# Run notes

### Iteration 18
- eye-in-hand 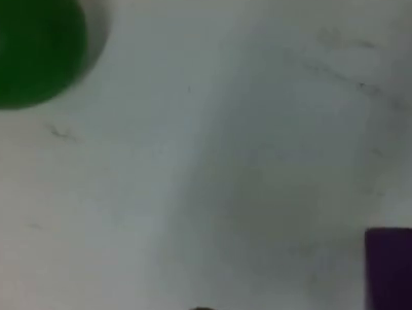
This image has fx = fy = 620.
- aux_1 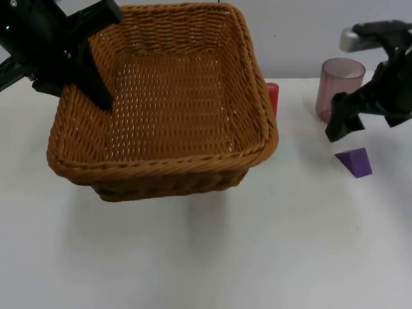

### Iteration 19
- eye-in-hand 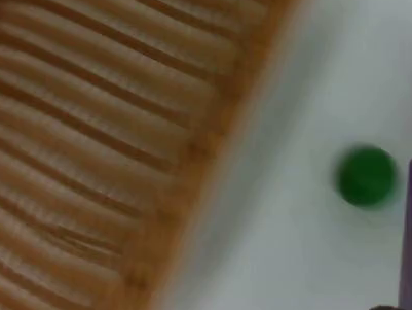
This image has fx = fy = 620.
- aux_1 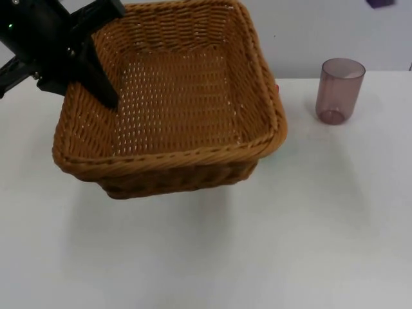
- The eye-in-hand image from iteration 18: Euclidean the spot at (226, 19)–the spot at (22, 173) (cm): 7.9
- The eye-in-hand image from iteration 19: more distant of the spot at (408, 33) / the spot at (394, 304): spot at (408, 33)
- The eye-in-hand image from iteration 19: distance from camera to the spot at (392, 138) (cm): 46.4
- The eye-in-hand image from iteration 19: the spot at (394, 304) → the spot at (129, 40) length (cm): 27.8
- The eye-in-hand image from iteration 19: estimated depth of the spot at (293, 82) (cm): 49.5
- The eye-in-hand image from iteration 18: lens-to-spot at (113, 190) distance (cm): 19.4
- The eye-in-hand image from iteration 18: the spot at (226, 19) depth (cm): 19.9
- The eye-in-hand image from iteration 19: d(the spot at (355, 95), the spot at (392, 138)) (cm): 4.5
